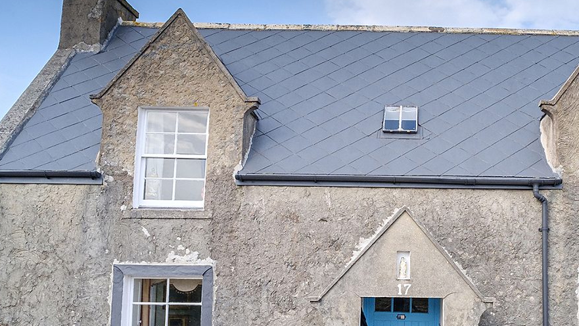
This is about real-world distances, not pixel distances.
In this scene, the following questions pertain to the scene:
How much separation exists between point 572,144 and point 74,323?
8.15 m

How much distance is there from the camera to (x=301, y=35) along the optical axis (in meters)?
14.1

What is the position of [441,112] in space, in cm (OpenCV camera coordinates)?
(273, -92, 1159)

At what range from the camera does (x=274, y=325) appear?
33.5 feet

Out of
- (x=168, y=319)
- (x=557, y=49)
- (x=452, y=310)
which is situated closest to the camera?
(x=452, y=310)

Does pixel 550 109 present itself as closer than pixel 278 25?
Yes

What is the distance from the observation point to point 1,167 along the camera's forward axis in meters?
11.3

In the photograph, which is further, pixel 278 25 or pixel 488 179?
pixel 278 25

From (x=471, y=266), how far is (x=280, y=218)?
304cm

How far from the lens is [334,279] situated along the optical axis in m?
9.17

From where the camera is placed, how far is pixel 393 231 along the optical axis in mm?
9183

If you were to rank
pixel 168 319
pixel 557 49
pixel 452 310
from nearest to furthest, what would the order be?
pixel 452 310 → pixel 168 319 → pixel 557 49

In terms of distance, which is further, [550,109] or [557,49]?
[557,49]

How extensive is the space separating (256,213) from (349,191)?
1.47 metres

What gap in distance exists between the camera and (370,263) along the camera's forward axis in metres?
9.17

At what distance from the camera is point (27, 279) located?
11.0 meters

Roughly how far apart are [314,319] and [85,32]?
7748mm

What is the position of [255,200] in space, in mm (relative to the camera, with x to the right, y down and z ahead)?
(-476, 588, 10562)

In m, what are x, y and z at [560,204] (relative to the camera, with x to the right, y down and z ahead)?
(4.23, 0.66, 9.77)

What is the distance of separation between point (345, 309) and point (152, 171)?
13.4 feet

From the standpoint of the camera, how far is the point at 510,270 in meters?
9.72

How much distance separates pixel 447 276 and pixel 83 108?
716 cm

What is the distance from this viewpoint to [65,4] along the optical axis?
14251 mm
